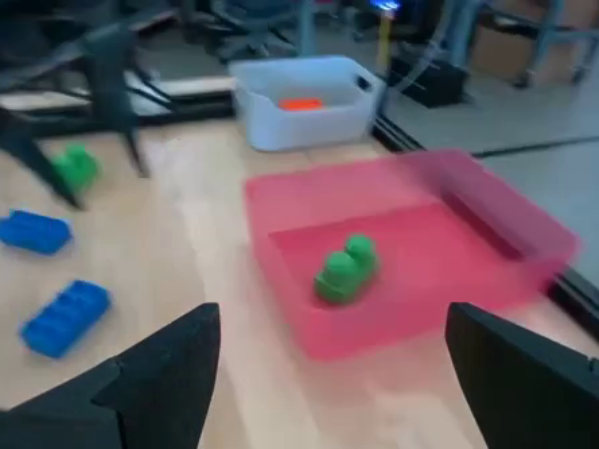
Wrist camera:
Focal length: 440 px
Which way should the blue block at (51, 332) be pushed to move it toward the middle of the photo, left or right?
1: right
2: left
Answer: 1
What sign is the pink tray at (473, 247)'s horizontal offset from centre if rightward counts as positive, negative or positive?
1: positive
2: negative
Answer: 1
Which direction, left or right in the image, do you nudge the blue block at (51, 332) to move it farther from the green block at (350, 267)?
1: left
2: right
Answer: 1
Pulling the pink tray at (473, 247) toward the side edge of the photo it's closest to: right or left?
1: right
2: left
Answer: 1
